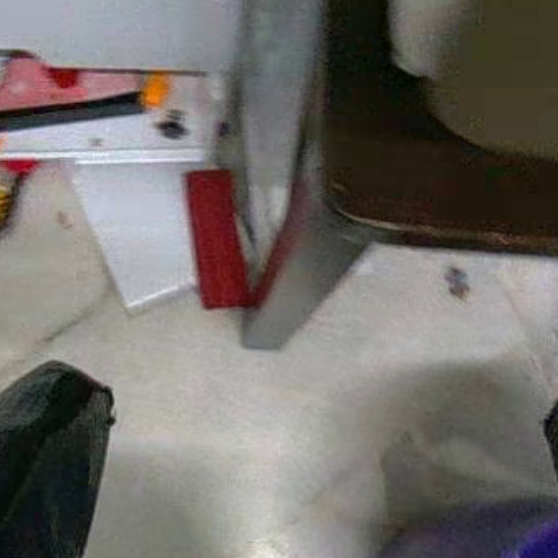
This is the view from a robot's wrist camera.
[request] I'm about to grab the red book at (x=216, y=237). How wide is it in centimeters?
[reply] 4.7 cm.
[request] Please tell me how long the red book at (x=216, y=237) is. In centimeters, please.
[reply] 13.9 cm.
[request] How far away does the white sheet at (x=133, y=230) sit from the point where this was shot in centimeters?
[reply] 67.9 cm.
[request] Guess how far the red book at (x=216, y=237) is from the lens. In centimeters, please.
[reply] 67.6 cm.
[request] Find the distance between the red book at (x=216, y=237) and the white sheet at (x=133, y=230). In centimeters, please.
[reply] 8.5 cm.
